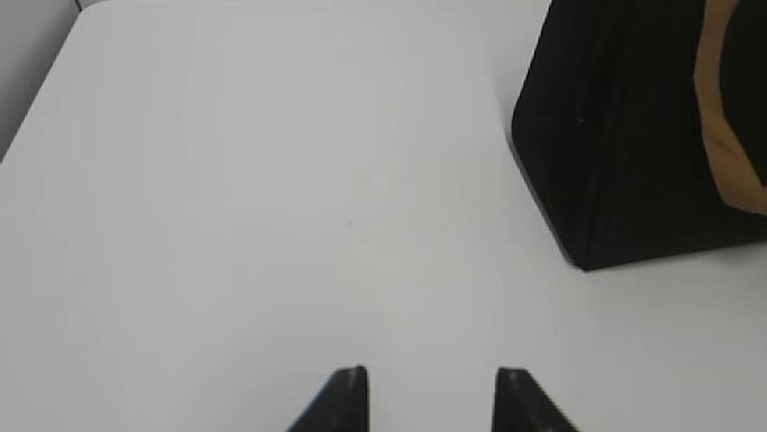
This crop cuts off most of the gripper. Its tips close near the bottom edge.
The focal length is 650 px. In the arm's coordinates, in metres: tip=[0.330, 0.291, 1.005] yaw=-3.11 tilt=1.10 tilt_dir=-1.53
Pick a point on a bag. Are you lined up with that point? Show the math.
Bag: at (654, 108)
Where the gripper would land if lowered straight down: below the picture
Gap right in the picture ~ 0.132 m
Gap up in the picture ~ 0.253 m
Picture right, in the arm's axes = (cos(yaw), sin(yaw)) = (cos(-3.11), sin(-3.11)) = (-1.000, -0.032)
Picture up, in the arm's axes = (-sin(yaw), cos(yaw)) = (0.032, -1.000)
Move = gap right * picture right + gap up * picture up = 0.132 * (-1.000, -0.032) + 0.253 * (0.032, -1.000) = (-0.124, -0.257) m
Target = tip + move = (0.330, 0.291) + (-0.124, -0.257) = (0.206, 0.034) m
Distance to move = sqrt((-0.124)**2 + (-0.257)**2) = 0.285 m
Lined up (within 0.02 m)? 0.285 >= 0.02, so no
